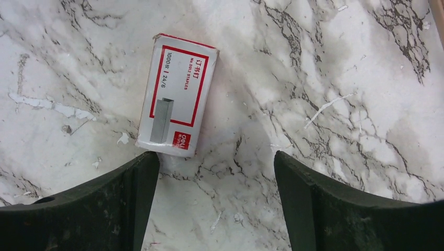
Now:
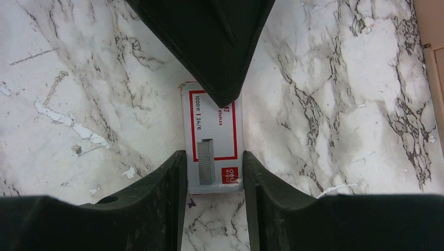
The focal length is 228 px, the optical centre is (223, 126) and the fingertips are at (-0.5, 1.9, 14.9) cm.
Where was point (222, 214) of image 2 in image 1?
[224, 155]
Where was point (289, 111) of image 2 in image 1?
[265, 35]
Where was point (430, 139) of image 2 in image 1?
[424, 26]
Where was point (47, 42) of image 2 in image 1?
out of view
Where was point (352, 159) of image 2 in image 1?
[342, 70]
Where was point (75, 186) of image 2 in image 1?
[78, 163]
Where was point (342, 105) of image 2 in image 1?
[321, 13]
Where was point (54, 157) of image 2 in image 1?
[48, 141]
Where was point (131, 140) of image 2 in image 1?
[114, 107]
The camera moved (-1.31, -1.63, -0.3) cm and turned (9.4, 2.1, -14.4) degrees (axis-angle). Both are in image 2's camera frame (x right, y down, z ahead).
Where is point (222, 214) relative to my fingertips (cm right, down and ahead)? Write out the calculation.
Same point in image 1: (224, 155)
Lens distortion: small
Corrected for the turn = (224, 155) rotated by (-9.4, -2.1, 14.4) degrees = (203, 192)
Shift in y = 192 - 214 = -22 px
Pixels from centre = 192 - 126 = 66 px
Depth = (focal length * move down - pixels from centre * move ahead) / shift = (228 * (-1.63) - 66 * (-0.3)) / (-22) = (-371.64 - (-19.8)) / (-22) = -351.84 / (-22) = 16.0 cm
Right of the camera = (x - centre x) * depth / focal length = (222 - 223) * 16.0 / 228 = -0.1 cm
Down from the camera = (y - centre y) * depth / focal length = (214 - 126) * 16.0 / 228 = 6.2 cm
Offset = (right, down, depth) - fingertips = (-0.1, 6.2, 16.0) - (-0.5, 1.9, 14.9) = (0.4, 4.3, 1.1) cm
Between the fingers? no
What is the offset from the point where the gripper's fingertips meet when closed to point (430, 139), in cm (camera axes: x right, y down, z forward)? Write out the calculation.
Same point in image 1: (424, 26)
Lens distortion: small
Corrected for the turn = (424, 26) rotated by (-9.4, -2.1, 14.4) degrees = (415, 117)
Shift in y = 117 - 139 = -22 px
Pixels from centre = 117 - 126 = -9 px
Depth = (focal length * move down - pixels from centre * move ahead) / shift = (228 * (-1.63) - (-9) * (-0.3)) / (-22) = (-371.64 - 2.7) / (-22) = -374.34 / (-22) = 17.0 cm
Right of the camera ~ 15.7 cm
Down from the camera ~ 1.0 cm
Offset = (right, down, depth) - fingertips = (15.7, 1.0, 17.0) - (-0.5, 1.9, 14.9) = (16.2, -0.9, 2.1) cm
Between the fingers? no
